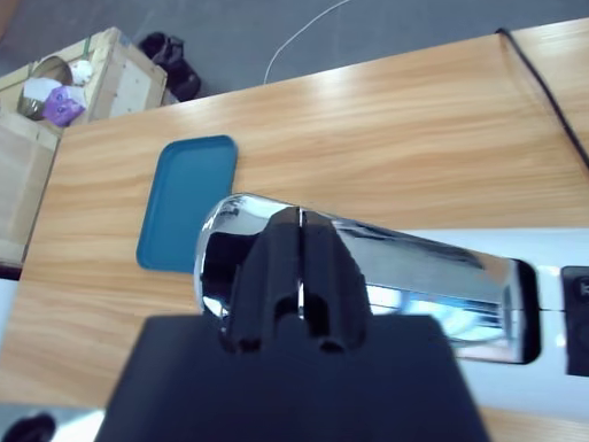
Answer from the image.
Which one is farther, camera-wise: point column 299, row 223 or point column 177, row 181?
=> point column 177, row 181
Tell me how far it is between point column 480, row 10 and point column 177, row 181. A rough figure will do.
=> approx. 139cm
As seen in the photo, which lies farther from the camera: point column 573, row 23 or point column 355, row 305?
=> point column 573, row 23
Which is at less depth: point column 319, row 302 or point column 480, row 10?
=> point column 319, row 302
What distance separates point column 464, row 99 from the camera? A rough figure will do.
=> approx. 44cm
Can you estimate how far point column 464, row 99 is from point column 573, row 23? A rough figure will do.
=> approx. 15cm
